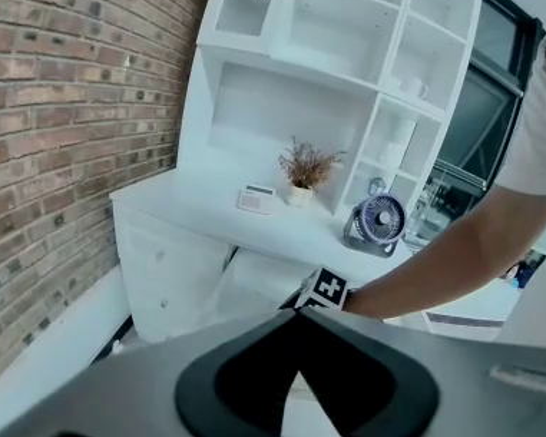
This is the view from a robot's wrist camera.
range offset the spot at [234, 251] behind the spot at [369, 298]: 24.3 cm
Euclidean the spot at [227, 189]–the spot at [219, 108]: 49.0 cm
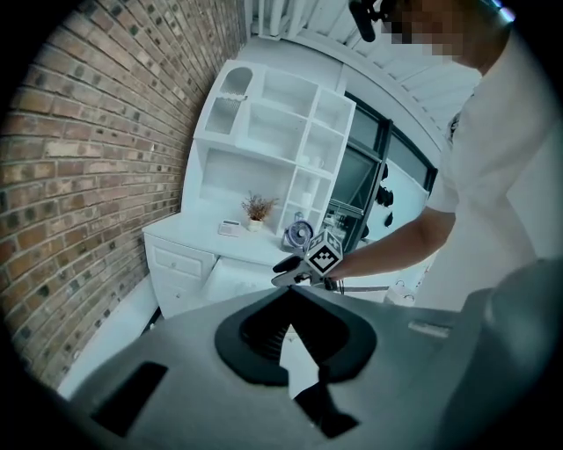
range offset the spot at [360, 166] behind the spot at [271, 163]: 57.4 cm
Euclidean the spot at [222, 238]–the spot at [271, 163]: 69.3 cm
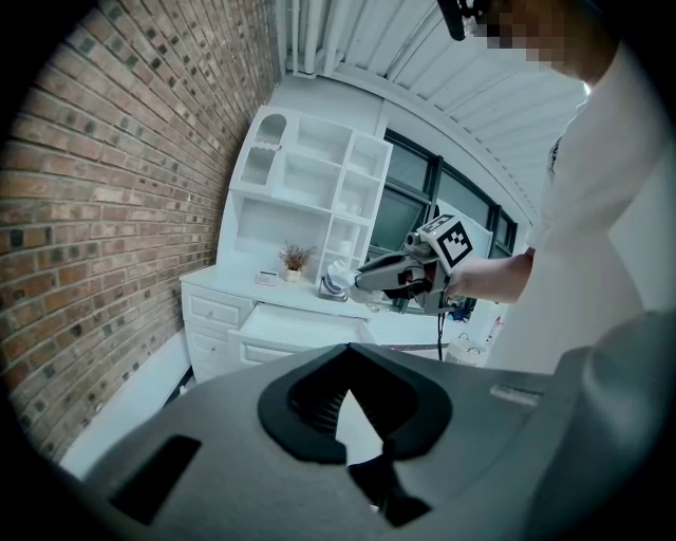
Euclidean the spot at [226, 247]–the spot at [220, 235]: 13.9 cm
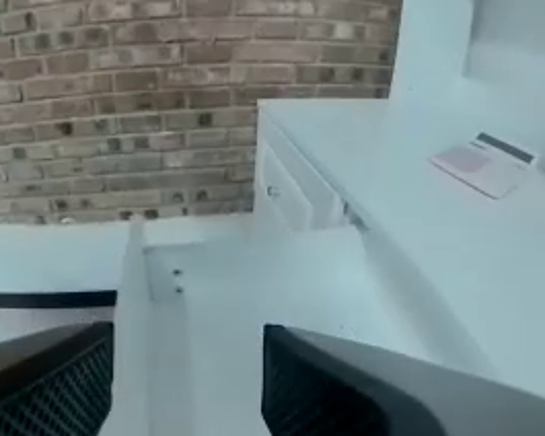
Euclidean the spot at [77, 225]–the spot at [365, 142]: 85.6 cm
